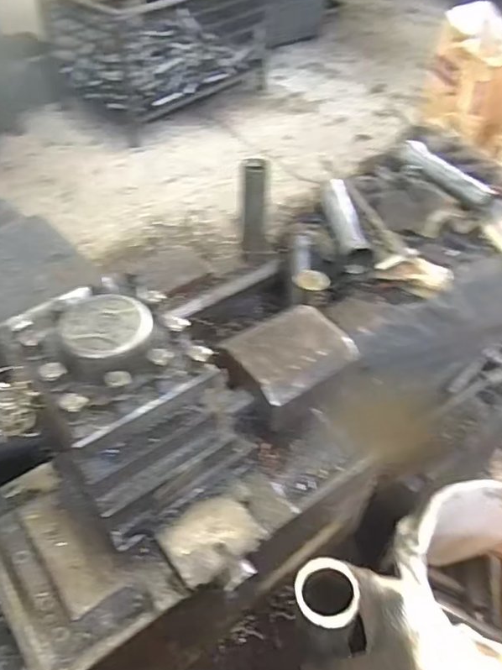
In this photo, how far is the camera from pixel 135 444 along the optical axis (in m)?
0.563

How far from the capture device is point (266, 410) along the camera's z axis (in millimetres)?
659

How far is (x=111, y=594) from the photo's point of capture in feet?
1.835

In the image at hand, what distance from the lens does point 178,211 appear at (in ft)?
8.164

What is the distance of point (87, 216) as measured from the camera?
2431mm

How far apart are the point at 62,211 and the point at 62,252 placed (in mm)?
1723

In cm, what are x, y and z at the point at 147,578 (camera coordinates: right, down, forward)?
(-10.9, 25.5, 57.4)

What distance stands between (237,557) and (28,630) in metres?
0.217

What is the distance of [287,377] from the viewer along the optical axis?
0.634 meters

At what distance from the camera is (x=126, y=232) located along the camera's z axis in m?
2.364

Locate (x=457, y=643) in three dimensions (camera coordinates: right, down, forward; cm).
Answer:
(32.5, 48.4, 86.4)

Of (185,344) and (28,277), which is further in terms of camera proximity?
(28,277)

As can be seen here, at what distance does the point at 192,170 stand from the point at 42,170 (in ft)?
2.348

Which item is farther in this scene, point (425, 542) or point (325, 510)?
point (425, 542)

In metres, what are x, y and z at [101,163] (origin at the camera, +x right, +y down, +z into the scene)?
(-0.733, -0.839, 2.722)

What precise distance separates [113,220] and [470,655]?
207.7 centimetres

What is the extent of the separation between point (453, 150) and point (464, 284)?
329 millimetres

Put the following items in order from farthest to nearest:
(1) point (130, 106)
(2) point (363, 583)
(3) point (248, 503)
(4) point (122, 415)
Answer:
(1) point (130, 106)
(3) point (248, 503)
(4) point (122, 415)
(2) point (363, 583)

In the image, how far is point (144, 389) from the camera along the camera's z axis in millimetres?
530

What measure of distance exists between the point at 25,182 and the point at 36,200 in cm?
17.3

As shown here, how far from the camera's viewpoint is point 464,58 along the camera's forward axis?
1.979 m

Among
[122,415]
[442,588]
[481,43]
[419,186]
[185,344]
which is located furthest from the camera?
[481,43]
